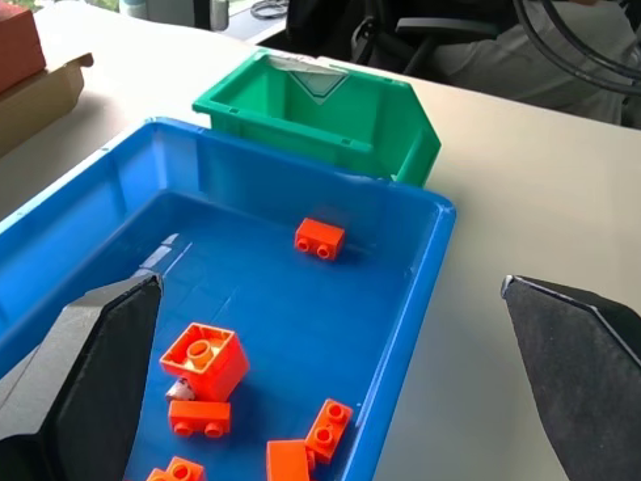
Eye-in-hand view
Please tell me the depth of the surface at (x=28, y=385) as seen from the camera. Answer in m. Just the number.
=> 0.061
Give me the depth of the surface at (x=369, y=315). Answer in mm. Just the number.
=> 319
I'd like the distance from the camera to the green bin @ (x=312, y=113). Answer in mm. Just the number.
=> 457
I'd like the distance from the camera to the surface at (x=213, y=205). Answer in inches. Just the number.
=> 15.1
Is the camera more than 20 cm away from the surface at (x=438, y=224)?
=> yes
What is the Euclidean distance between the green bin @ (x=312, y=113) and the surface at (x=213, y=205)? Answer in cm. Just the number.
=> 13.4
